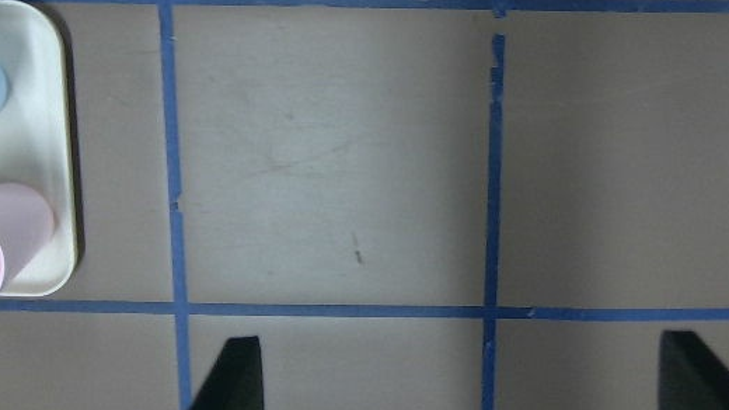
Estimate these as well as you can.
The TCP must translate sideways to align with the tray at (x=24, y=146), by 29.9 cm to the left.
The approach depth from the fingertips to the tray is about 32.2 cm.
